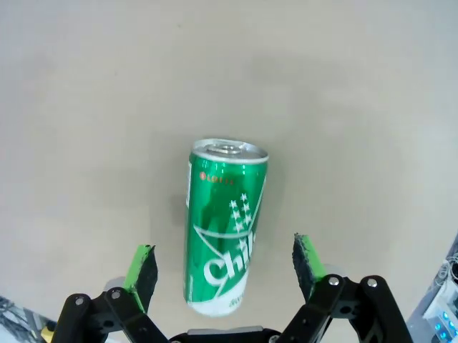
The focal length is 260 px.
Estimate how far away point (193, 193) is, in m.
0.157
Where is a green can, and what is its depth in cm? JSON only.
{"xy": [227, 169], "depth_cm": 14.3}
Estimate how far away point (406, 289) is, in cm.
24.1
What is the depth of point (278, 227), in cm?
21.4
